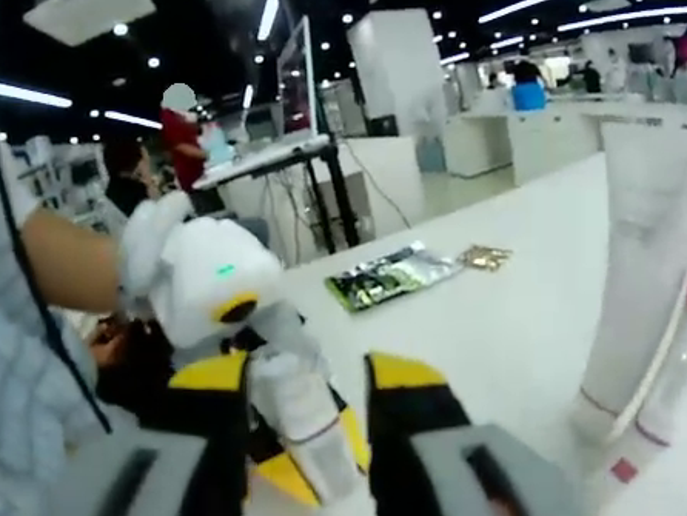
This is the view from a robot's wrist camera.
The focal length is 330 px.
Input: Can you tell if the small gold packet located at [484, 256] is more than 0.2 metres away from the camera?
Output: Yes
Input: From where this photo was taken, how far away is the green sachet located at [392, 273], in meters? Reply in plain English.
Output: The green sachet located at [392, 273] sits about 0.44 metres away.
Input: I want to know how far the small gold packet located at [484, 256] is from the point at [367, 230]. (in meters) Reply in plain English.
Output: Just about 1.78 metres.
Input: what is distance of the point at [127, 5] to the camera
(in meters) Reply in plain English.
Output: 1.67 metres.
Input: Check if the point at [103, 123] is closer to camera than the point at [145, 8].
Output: No
